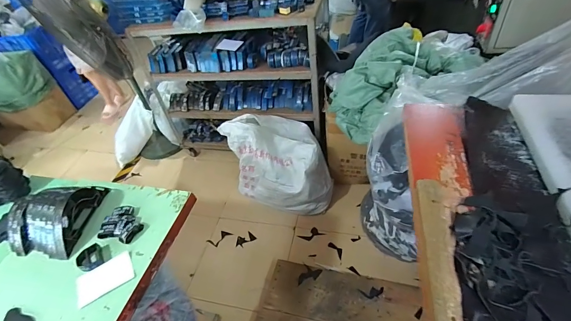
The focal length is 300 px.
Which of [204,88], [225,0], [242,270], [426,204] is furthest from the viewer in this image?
[204,88]

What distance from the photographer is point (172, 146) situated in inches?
96.77

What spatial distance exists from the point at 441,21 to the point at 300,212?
1.64 m

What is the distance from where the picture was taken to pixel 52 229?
913mm

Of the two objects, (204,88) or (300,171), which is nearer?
(300,171)

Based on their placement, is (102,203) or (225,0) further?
(225,0)

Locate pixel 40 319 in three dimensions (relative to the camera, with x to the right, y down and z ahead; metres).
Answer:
(-0.657, 0.426, 0.780)

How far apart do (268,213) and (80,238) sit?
3.579ft

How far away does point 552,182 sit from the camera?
56.4 cm

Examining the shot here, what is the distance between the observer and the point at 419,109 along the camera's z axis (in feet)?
2.47

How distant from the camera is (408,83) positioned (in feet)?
3.48

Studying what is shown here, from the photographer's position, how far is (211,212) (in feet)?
6.26

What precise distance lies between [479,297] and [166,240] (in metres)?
0.84

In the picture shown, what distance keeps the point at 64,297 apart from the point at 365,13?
233.2cm

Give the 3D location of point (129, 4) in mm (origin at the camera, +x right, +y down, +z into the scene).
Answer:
(-869, -866, 1633)

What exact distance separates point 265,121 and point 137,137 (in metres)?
1.18

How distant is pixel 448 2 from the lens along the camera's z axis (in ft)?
6.43

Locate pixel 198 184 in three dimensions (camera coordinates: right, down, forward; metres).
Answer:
(-0.626, 0.175, 2.117)

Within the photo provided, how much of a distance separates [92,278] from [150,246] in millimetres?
171

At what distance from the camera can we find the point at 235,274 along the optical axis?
1650 millimetres

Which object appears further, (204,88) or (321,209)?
(204,88)

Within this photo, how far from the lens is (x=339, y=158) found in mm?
1801

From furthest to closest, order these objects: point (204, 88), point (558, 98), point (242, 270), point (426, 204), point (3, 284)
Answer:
point (204, 88) > point (242, 270) > point (3, 284) > point (558, 98) > point (426, 204)
